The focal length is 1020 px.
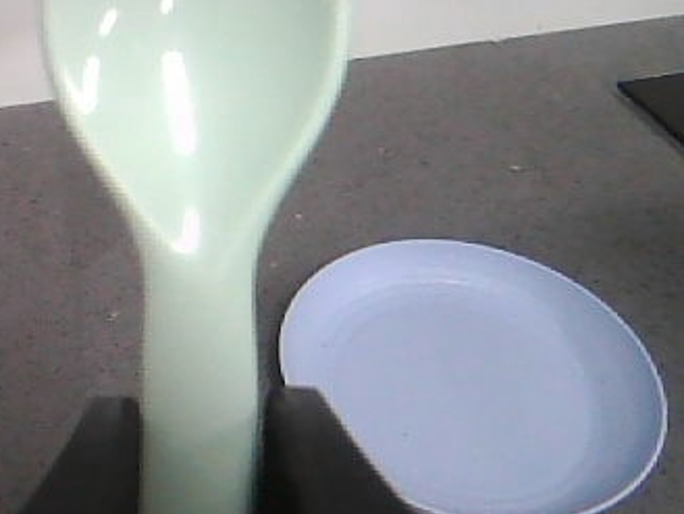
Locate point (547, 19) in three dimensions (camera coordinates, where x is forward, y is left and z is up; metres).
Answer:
(0.998, -0.192, 0.224)

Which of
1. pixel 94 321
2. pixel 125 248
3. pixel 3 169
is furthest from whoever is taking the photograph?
pixel 3 169

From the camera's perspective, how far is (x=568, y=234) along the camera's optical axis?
77.5 cm

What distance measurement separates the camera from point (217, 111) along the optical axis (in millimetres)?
123

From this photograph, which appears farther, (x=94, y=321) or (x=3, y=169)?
(x=3, y=169)

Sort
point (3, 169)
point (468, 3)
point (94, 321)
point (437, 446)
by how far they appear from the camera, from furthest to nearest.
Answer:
point (468, 3) > point (3, 169) > point (94, 321) > point (437, 446)

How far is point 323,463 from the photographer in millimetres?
99

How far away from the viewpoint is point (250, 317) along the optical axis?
0.387 ft

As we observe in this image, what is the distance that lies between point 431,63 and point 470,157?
145mm

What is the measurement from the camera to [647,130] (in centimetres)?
89.0

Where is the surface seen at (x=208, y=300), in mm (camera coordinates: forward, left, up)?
(113, 14, -5)

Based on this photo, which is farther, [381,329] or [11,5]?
[11,5]

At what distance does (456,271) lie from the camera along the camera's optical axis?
0.703 m

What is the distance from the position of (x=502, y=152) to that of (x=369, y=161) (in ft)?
0.357

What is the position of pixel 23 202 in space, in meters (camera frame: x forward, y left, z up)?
(0.739, 0.233, 0.039)

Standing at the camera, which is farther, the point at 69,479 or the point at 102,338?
the point at 102,338

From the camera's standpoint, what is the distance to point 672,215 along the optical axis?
803 millimetres

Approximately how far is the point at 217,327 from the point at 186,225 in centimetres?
1.2

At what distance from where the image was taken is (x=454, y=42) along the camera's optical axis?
0.974m

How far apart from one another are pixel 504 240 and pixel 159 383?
0.663 m

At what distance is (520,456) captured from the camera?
60.7 cm

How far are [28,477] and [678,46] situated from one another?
729 mm

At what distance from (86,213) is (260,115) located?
0.639m
